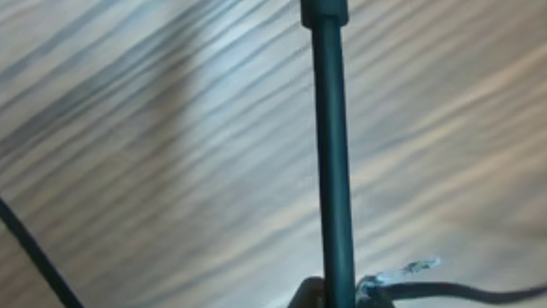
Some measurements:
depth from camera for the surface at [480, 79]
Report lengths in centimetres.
29.0
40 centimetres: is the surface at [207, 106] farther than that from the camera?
no
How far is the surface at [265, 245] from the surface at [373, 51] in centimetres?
10.0
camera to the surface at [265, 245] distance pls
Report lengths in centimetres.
27.6
